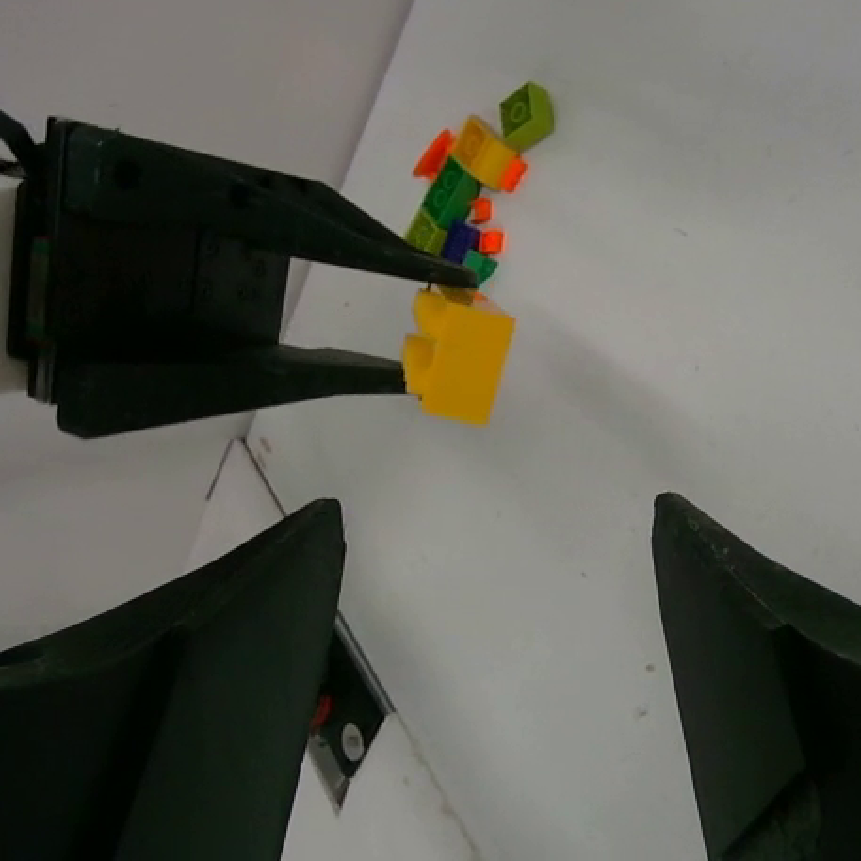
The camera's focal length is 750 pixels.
For an observer way out past the lime-green brick near (526, 112) and the yellow brick near (454, 357), facing the camera, which would be the background object, the yellow brick near (454, 357) or the lime-green brick near (526, 112)? The yellow brick.
When handing tools across in bottom-to-top image order, which of the yellow brick near (454, 357) or the lime-green brick near (526, 112) passes over last? The lime-green brick.
Suppose we store range-from-camera for the lime-green brick near (526, 112) and the yellow brick near (454, 357). Which gets the minimum of the two ranges, the lime-green brick near (526, 112) or the yellow brick near (454, 357)? The yellow brick.
